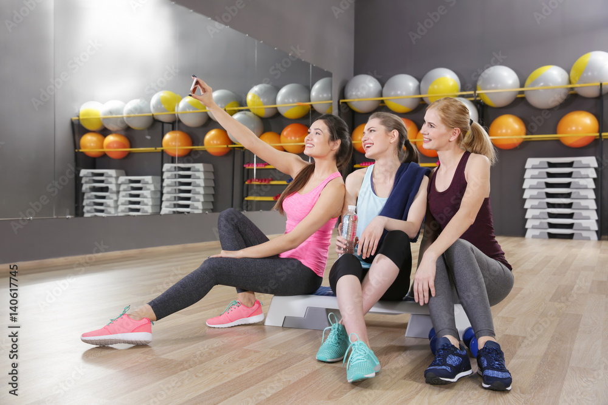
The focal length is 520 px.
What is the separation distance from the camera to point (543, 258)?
4152mm

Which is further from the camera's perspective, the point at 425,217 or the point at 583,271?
the point at 583,271

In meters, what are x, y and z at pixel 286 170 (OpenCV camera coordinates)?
(-0.07, -0.13, 2.05)

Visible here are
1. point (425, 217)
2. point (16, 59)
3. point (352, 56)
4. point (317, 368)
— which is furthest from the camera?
point (352, 56)

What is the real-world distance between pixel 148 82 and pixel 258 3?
6.15ft

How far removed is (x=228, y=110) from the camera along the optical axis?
4996 mm

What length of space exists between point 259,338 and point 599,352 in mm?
1078

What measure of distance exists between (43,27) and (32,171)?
0.95 metres

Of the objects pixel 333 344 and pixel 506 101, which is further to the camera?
pixel 506 101

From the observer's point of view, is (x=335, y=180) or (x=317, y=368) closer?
(x=317, y=368)

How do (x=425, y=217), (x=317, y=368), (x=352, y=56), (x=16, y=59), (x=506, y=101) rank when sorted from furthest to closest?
(x=352, y=56), (x=506, y=101), (x=16, y=59), (x=425, y=217), (x=317, y=368)

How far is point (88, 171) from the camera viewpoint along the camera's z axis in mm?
3621

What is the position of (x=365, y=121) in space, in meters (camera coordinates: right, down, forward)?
(0.84, -1.11, 7.12)

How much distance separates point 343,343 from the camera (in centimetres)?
151

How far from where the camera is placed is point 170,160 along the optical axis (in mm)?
4355

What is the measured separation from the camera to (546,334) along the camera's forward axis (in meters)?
1.85

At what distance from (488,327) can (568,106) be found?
555cm

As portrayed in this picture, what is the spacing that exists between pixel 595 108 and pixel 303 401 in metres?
6.02

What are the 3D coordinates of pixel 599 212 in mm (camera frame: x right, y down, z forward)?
(3362, 111, 5879)

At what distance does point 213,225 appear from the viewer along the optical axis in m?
4.95

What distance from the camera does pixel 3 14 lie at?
3133mm

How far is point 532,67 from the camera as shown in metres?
6.32

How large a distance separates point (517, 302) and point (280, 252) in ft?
4.31
